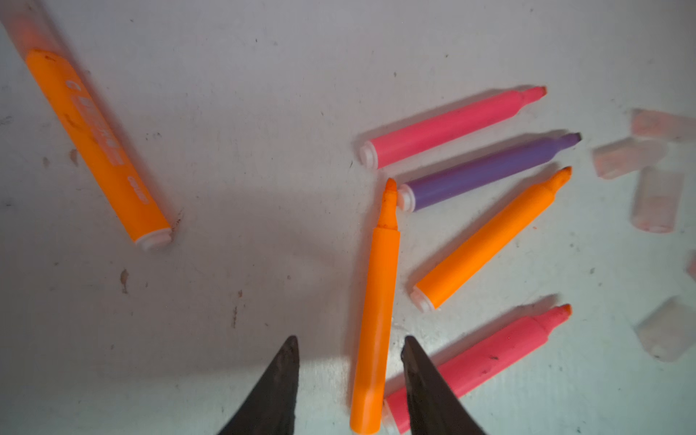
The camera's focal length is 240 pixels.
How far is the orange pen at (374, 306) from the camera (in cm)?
12.9
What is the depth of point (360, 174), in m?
0.138
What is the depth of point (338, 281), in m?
0.134
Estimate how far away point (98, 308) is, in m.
0.118
